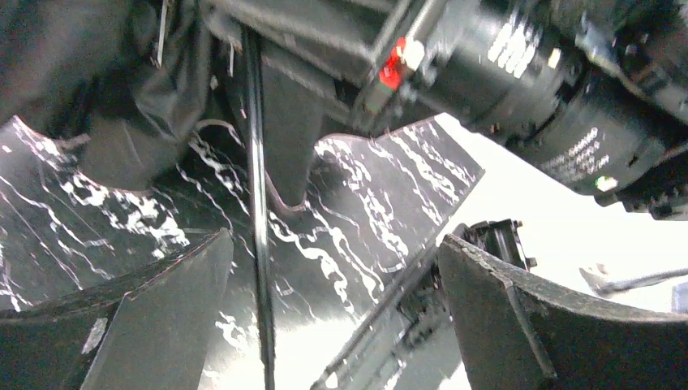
fingertip distance (the black shaft at (251, 45)): 10 cm
